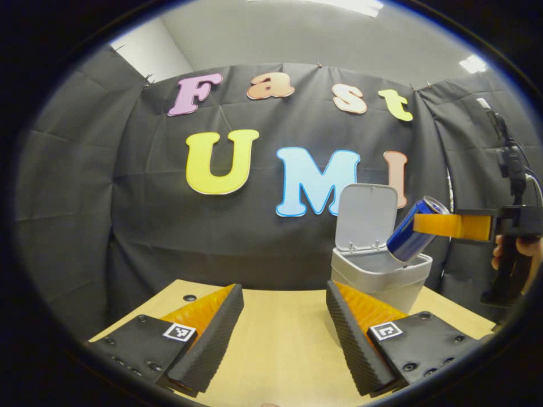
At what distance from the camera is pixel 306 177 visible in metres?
0.735

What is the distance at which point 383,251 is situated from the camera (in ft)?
1.439

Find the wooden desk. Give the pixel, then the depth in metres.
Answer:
(283,339), 0.384 metres

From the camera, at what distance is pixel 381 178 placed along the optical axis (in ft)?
2.363

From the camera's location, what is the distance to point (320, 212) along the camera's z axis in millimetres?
737

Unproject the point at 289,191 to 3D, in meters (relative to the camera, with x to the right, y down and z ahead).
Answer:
(0.072, -0.054, 0.733)

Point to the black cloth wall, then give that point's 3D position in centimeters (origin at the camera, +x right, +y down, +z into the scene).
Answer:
[147, 226], at (-60.9, 12.0, 73.2)

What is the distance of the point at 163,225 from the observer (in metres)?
0.734

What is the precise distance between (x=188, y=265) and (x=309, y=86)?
118.8 cm

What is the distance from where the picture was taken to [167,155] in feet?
2.454

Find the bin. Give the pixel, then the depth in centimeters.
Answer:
(380, 277), 27.5 centimeters

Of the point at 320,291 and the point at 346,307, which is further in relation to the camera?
the point at 320,291

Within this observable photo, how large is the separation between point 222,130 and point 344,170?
591mm

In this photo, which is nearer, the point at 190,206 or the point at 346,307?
the point at 346,307

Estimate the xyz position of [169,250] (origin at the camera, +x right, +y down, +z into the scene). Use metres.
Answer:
(-0.491, 0.249, 0.739)

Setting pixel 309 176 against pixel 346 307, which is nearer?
pixel 346 307

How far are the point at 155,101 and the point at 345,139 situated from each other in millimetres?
1115

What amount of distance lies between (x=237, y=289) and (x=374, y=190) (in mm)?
479

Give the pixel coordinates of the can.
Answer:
(409, 234)

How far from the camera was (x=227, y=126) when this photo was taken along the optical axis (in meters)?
0.758

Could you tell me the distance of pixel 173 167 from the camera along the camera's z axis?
746 millimetres
